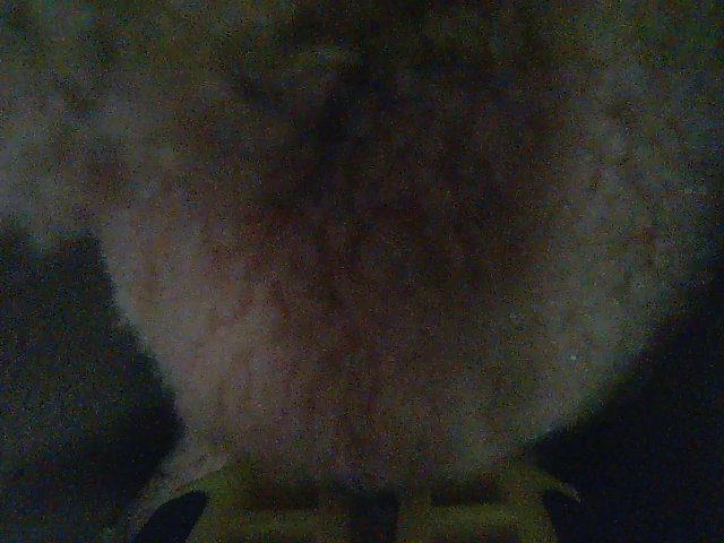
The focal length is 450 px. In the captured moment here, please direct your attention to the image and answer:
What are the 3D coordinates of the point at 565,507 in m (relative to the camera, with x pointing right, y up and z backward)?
(0.027, -0.031, -0.059)

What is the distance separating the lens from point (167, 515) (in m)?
0.06

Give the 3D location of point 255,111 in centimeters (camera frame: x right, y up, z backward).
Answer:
(-2.2, 3.3, -9.0)

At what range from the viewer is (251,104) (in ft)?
0.29

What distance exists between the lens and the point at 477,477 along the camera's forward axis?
0.07 m

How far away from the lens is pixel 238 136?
0.295 feet

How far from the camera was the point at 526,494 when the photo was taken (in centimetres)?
6.3

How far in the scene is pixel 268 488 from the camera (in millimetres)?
67

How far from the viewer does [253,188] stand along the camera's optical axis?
9.0 cm

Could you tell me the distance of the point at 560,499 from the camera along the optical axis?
61 millimetres

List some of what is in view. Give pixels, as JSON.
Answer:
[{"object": "fuzzy brown mass", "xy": [362, 260]}]

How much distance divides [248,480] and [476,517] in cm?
3.3
